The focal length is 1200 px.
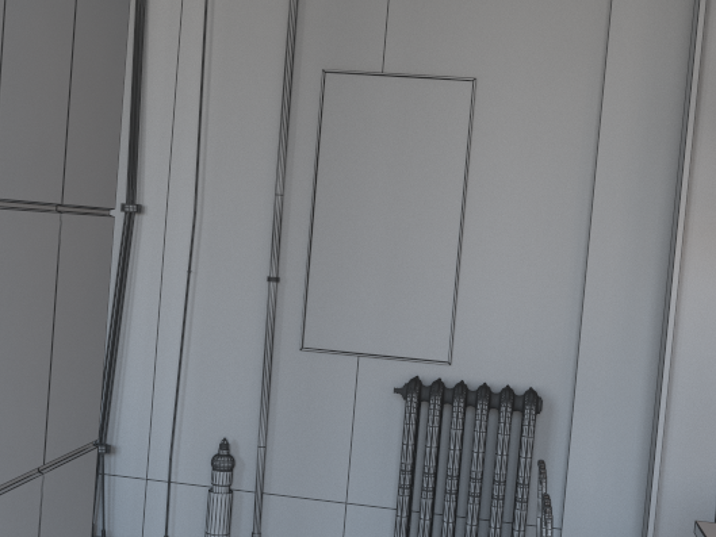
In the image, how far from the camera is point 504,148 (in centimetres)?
559

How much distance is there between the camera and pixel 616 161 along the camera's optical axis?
211 inches

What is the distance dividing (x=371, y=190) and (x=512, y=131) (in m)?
0.70

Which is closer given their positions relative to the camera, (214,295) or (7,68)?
(7,68)

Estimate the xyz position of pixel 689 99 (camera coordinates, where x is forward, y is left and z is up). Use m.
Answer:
(4.82, -1.31, 0.67)

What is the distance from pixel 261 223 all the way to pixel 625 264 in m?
1.70

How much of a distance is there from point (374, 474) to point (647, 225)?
1.70m

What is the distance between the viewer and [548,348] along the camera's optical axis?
558 cm

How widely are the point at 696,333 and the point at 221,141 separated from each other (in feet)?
7.74

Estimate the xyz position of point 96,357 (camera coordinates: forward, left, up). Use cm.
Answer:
(412, 91, -31)

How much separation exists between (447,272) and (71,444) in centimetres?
224

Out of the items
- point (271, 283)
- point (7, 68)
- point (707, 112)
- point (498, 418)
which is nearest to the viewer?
point (7, 68)

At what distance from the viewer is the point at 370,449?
569 centimetres

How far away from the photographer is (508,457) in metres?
5.31

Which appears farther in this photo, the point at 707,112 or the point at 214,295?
the point at 214,295

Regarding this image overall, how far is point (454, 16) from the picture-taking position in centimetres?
561

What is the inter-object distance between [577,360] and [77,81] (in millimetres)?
2699

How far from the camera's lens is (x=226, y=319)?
5769mm

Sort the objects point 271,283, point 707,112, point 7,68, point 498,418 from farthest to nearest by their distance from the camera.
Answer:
point 271,283 → point 498,418 → point 707,112 → point 7,68

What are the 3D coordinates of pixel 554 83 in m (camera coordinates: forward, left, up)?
(5.55, -0.89, 0.85)

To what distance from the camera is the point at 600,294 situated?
17.6ft

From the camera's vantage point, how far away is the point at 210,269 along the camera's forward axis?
5776mm

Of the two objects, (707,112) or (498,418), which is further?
(498,418)
